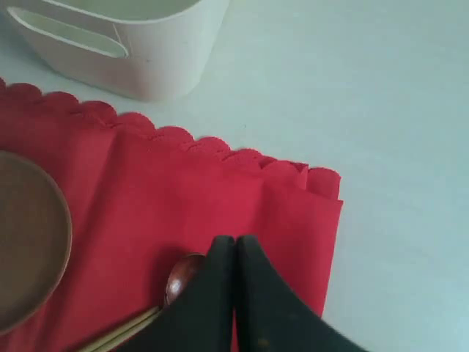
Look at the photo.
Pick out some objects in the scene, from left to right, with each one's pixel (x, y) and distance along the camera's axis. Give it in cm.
1. brown plate: [35, 225]; 29.9 cm
2. wooden chopstick: [107, 342]; 28.5 cm
3. red cloth placemat: [141, 197]; 31.6 cm
4. white plastic basket: [144, 50]; 23.9 cm
5. metal spoon: [187, 267]; 29.6 cm

